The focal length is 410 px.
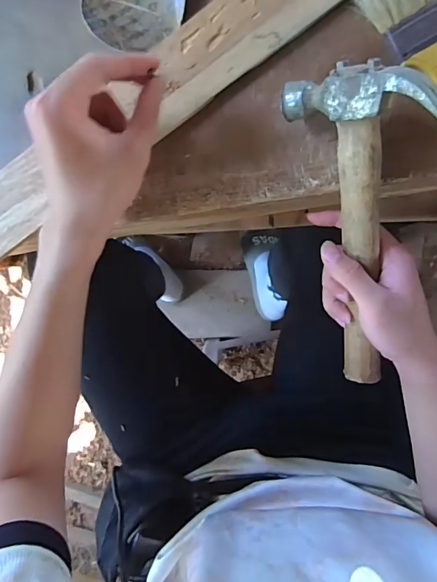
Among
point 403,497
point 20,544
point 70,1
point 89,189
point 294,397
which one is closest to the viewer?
point 89,189

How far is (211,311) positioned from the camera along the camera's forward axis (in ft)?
3.562

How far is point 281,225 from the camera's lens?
435 mm

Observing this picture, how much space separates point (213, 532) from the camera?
38.2cm

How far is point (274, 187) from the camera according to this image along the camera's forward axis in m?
0.335

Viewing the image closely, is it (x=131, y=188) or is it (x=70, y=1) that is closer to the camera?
(x=131, y=188)

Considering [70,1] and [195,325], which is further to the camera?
[195,325]

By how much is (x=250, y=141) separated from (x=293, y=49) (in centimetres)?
8.0

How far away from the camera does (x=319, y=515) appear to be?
377 mm

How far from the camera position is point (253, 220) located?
43.9 centimetres

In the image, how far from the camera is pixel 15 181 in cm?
36.3

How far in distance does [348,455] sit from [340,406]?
0.063 m

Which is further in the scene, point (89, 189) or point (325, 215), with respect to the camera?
point (325, 215)

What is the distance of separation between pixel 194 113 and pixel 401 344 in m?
0.258

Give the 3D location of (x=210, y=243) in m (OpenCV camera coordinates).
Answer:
(-0.021, -0.127, 1.083)

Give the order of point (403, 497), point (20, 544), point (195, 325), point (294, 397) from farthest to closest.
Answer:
point (195, 325)
point (294, 397)
point (403, 497)
point (20, 544)

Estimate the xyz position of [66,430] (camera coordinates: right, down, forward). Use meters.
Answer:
(-0.147, 0.134, 0.405)

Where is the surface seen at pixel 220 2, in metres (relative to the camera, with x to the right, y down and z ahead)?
(0.001, -0.234, 0.321)

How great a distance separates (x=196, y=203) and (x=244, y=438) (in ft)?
1.182

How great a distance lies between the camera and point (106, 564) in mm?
495

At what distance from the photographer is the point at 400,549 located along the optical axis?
0.332 meters

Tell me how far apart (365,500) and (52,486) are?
304 millimetres

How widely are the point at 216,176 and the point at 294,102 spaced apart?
8.6 cm
